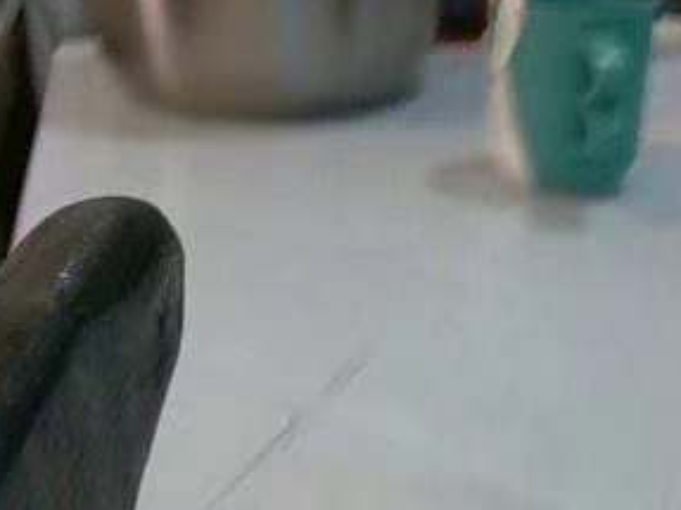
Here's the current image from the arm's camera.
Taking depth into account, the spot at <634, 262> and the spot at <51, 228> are 35cm apart.
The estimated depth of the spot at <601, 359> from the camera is 33cm.
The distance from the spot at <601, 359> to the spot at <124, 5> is 39cm.
